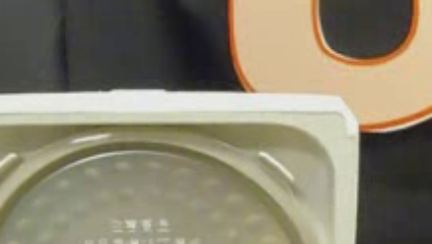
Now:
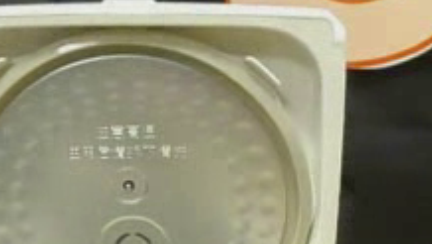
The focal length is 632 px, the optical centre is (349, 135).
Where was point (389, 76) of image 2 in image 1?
[401, 139]
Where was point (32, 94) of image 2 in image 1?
[44, 189]
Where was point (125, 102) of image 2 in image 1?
[138, 197]
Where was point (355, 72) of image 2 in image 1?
[367, 144]
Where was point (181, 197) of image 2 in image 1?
out of view
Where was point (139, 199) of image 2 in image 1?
out of view
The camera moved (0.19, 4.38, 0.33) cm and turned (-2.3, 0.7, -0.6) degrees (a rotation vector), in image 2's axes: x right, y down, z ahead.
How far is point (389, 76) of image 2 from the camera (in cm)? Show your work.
Match in image 1: (401, 139)
Lens distortion: too large to triangulate
Estimated depth ≈ 62.9 cm
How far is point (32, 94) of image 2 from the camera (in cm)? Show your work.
Match in image 1: (44, 189)
Lens distortion: too large to triangulate
Estimated depth ≈ 31.3 cm
